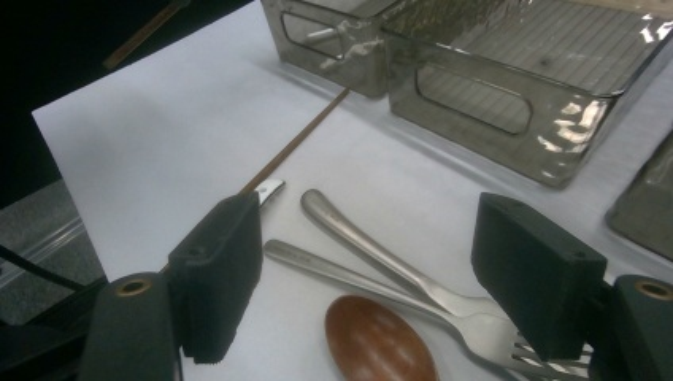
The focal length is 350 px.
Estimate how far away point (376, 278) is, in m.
0.21
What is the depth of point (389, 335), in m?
0.17
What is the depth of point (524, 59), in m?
0.32
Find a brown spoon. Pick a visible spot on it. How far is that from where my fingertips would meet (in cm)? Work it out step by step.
Where the fingertips would meet: pixel (363, 210), depth ~ 11.2 cm
Brown spoon: pixel (380, 351), depth ~ 16.5 cm
Forward = object depth - fingertip depth = 16.5 - 11.2 = 5.3 cm
Right of the fingertips ~ 1.2 cm
Down from the fingertips ~ 7.1 cm
Distance = sqrt(forward**2 + right**2 + down**2) = sqrt(5.3**2 + 1.2**2 + 7.1**2) = 8.9 cm
